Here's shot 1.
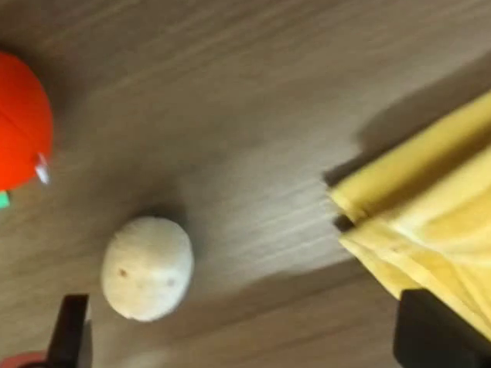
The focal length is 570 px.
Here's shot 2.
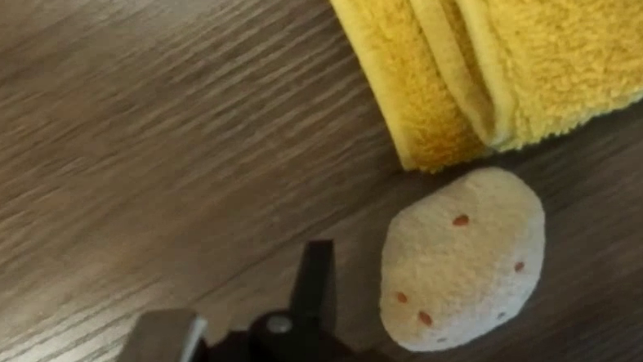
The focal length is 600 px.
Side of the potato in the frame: right.
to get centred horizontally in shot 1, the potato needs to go right.
